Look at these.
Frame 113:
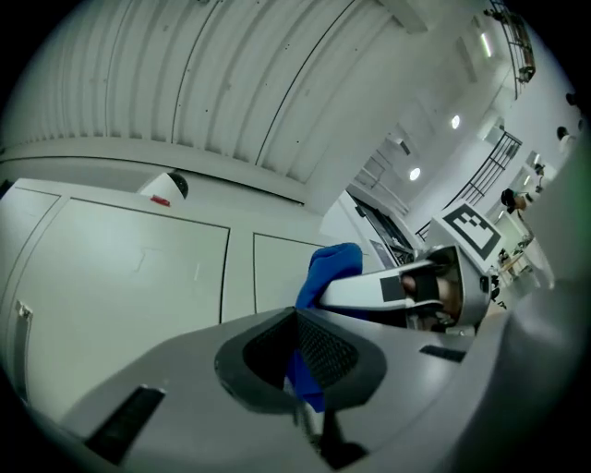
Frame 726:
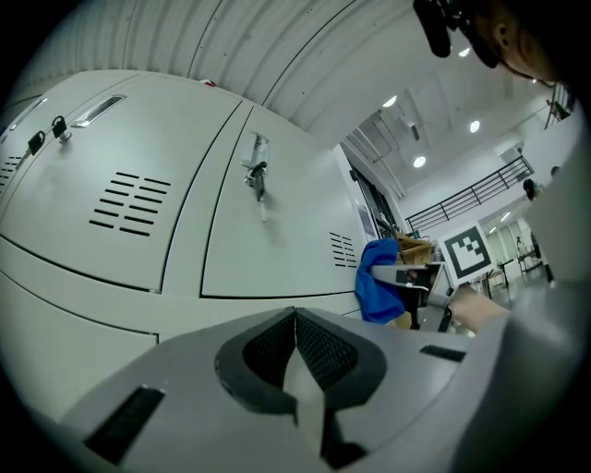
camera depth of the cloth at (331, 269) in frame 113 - 123 mm
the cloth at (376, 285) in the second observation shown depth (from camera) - 218 mm
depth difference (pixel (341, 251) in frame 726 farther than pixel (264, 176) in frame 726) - 44 mm
